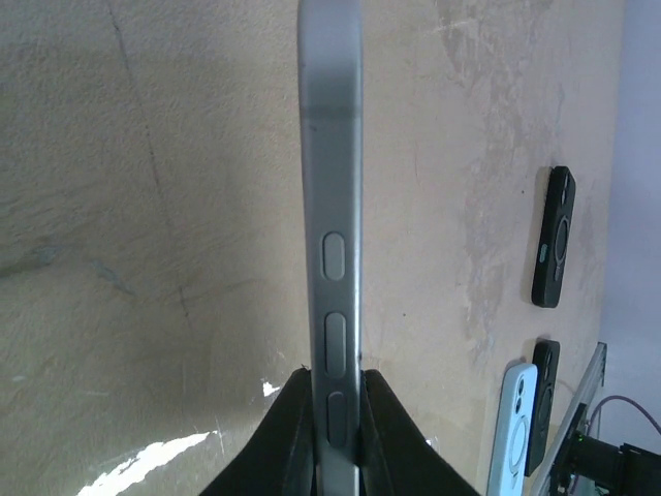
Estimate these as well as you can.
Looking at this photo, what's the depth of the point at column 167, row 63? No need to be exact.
About 12 cm.
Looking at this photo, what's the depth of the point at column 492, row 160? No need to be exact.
About 30 cm.
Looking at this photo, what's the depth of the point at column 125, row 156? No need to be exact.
About 11 cm.
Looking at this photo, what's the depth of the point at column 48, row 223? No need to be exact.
About 10 cm.
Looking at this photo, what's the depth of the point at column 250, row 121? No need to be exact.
About 14 cm.
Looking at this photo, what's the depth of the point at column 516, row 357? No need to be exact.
About 40 cm.
